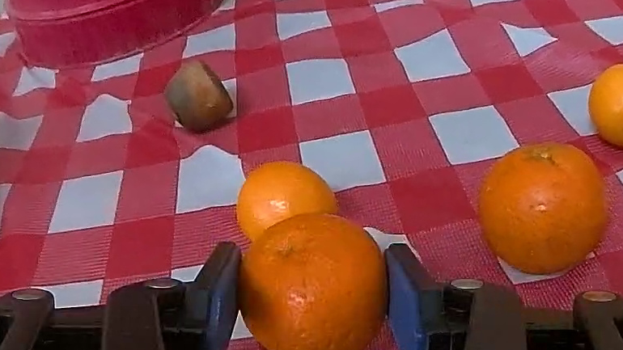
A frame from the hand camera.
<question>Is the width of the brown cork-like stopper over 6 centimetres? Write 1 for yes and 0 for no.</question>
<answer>0</answer>
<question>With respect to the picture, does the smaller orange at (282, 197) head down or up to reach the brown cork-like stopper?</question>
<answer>up</answer>
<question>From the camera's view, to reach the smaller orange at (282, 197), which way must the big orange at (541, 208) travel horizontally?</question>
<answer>left</answer>
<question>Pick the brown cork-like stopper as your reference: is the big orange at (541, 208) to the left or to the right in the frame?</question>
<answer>right</answer>
